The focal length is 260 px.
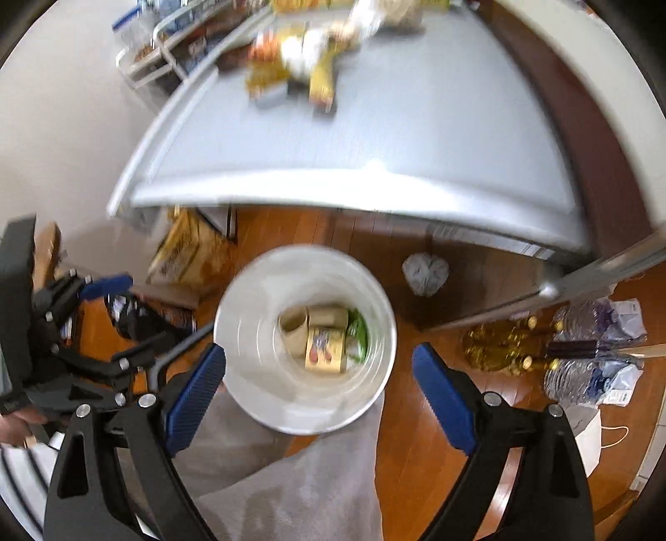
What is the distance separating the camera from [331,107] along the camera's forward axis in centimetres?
16.0

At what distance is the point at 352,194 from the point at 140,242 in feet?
2.539

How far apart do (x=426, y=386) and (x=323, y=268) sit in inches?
13.31

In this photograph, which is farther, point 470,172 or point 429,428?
point 429,428

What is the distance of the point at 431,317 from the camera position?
73.3 cm

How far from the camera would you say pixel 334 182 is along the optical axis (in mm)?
137

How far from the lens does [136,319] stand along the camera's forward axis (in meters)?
0.683

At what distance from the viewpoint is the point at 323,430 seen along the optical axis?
1.042 feet

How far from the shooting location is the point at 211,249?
82.9cm

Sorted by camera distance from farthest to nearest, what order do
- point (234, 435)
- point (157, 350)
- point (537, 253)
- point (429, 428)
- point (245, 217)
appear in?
point (245, 217)
point (429, 428)
point (234, 435)
point (157, 350)
point (537, 253)

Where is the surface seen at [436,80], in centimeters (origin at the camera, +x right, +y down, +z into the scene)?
(9.8, -16.8, 15.0)

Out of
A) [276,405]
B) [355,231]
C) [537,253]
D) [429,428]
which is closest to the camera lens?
[537,253]

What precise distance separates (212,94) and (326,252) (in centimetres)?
26.7

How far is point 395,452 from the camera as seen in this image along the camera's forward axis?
70.0cm

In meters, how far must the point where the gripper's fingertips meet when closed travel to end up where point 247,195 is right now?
0.103

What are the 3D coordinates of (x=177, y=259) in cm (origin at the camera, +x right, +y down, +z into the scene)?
(-45.3, -6.5, 72.0)

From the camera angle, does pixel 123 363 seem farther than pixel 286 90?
No

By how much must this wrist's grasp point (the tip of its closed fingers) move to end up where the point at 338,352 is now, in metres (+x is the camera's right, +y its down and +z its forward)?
(0.035, 0.113, 0.391)

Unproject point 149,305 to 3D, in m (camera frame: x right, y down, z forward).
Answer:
(-0.588, 0.086, 0.737)

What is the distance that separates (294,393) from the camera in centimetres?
44.4

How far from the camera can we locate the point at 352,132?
15.1cm

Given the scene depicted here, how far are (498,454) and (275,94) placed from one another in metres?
0.254

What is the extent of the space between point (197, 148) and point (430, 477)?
1059 mm

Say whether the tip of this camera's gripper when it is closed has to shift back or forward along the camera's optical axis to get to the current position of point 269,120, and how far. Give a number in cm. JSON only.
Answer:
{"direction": "forward", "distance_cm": 4.4}

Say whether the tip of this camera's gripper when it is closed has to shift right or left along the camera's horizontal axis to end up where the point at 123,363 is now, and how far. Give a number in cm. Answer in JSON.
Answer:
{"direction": "left", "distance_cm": 13.0}

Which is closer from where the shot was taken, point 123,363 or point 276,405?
point 123,363

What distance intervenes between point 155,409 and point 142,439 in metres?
0.015
